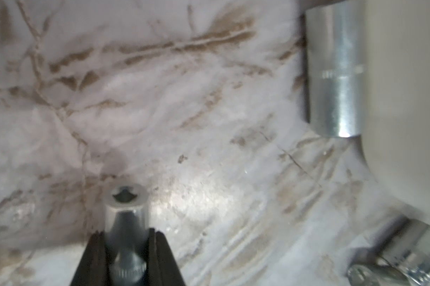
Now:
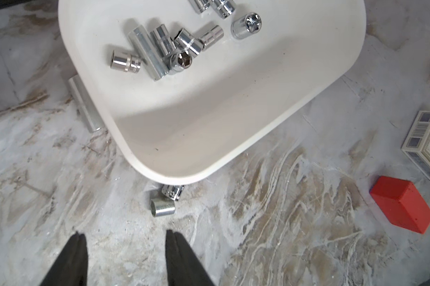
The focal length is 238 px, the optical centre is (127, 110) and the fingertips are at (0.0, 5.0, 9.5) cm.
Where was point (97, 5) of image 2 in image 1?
out of view
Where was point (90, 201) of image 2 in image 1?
[261, 249]
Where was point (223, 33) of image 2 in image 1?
out of view
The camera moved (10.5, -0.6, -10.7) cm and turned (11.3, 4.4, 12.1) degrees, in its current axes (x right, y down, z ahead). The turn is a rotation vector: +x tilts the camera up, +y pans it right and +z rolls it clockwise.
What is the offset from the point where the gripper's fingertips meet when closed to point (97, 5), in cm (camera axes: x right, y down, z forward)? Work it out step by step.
Match in image 1: out of view, so can't triangulate
Estimated depth: about 20.5 cm
Right of the camera: about -2.6 cm
Down from the camera: about -8.5 cm
From the fingertips = (right, down, depth) - fingertips = (-2.6, -8.5, 20.5) - (0.0, 5.0, 9.5) = (-2.6, -13.5, 11.0) cm
Between the fingers? no
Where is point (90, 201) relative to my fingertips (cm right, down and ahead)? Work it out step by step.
Match in image 1: (261, 249)
Lens distortion: small
Corrected for the turn = (261, 249) rotated by (-11.3, -4.4, -12.1) degrees = (287, 277)
Shift in x = 287 - 90 = 197 px
Pixels from centre = 287 - 127 = 160 px
Depth = (focal length * move right - pixels from centre * move ahead) / shift = (238 * 10.5 - 160 * (-10.7)) / 197 = (2499 - (-1712)) / 197 = 4211 / 197 = 21.4 cm
Right of the camera: about -3.3 cm
Down from the camera: about 7.7 cm
From the fingertips = (right, down, depth) - fingertips = (-3.3, 7.7, 21.4) - (0.0, 5.0, 9.5) = (-3.3, 2.7, 11.9) cm
Between the fingers? no
